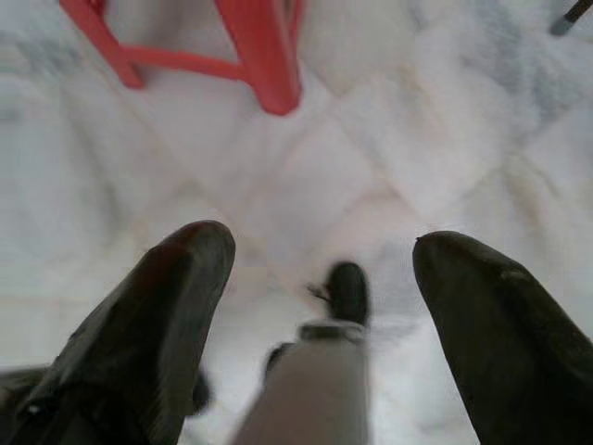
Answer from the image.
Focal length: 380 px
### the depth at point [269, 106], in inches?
Roughly 24.5 in.

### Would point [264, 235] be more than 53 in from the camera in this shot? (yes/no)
No.

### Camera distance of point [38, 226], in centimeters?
Roughly 75.0 cm.

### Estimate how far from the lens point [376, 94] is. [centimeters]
Roughly 65.8 cm.

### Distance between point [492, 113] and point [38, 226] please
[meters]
Roughly 0.894 m.

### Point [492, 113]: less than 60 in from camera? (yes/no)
Yes.

